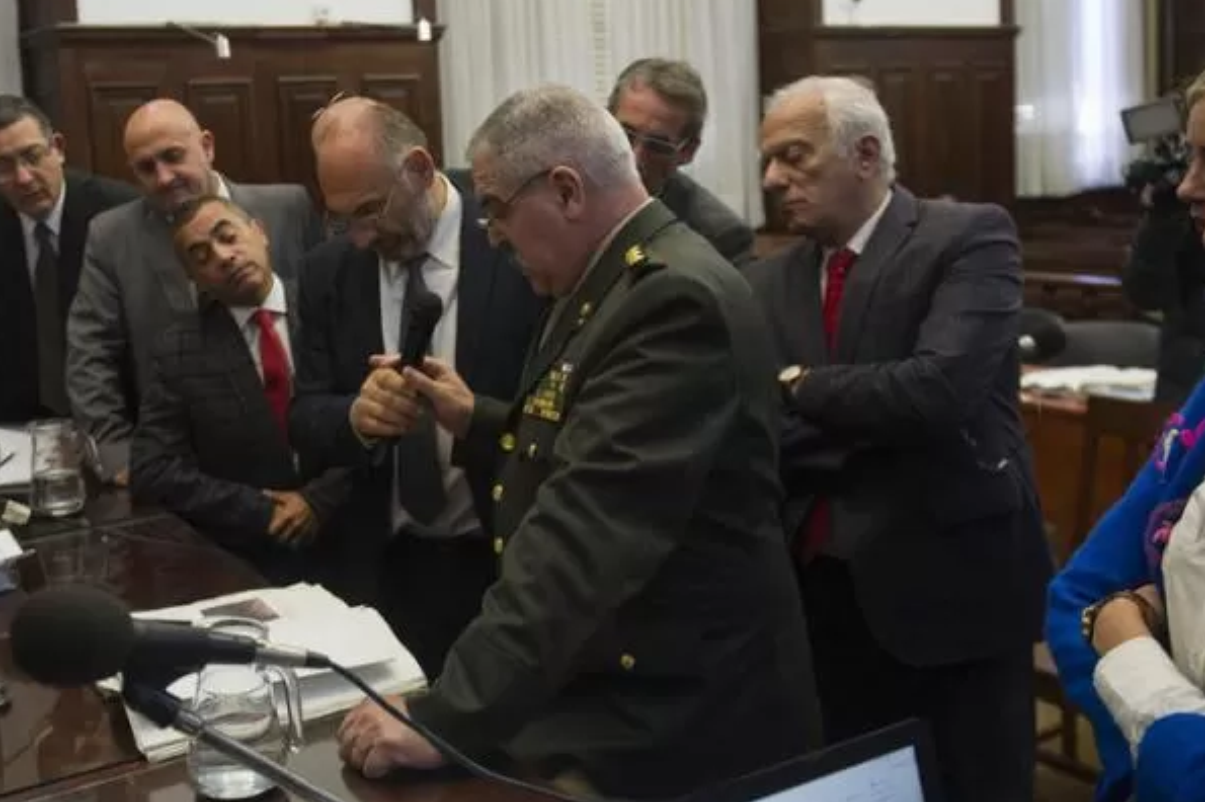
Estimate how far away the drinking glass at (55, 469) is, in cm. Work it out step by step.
Edges: (53, 419), (61, 518)
Real size ~ 19.1 cm
Size in the image = sqrt((61 - 53)**2 + (518 - 419)**2) = 99 px
Focal length ~ 1380 px
Depth = focal length * real size / size in the image = 1380 * 19.1 / 99 = 266.2 cm
